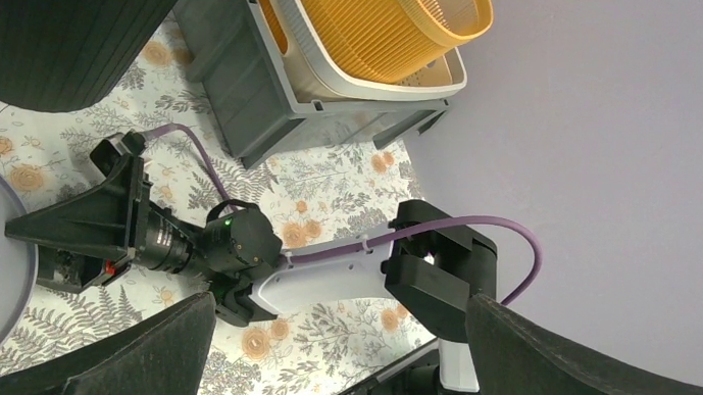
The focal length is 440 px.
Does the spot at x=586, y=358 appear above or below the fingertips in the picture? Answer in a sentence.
In the picture, the spot at x=586, y=358 is below the fingertips.
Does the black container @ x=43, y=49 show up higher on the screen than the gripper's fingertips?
Yes.
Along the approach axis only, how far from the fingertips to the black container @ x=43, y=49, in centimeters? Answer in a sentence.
The along-axis distance from the fingertips to the black container @ x=43, y=49 works out to 28.8 cm.
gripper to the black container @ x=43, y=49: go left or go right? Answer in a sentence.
From the hand's current position, the black container @ x=43, y=49 is to the left.
